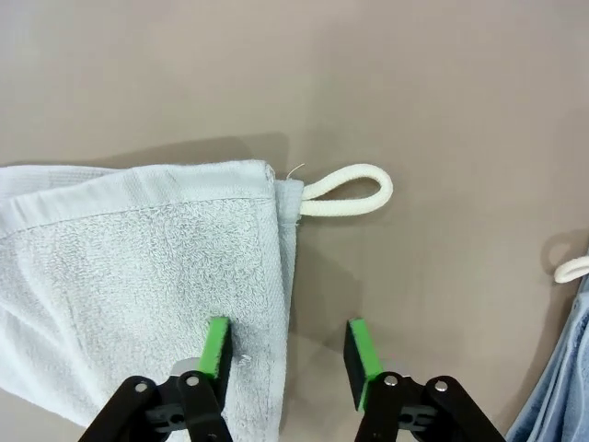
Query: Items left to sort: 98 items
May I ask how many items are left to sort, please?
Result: 98 items
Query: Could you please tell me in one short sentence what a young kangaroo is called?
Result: A young kangaroo is called a joey.
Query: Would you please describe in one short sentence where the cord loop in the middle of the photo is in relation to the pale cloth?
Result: The cord loop is attached to the upper right corner of the pale cloth.
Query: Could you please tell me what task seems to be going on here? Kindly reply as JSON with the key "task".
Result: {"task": "handling a towel with a gripper"}
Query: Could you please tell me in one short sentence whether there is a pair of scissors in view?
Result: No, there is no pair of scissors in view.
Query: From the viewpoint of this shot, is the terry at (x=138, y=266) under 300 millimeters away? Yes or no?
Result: Yes.
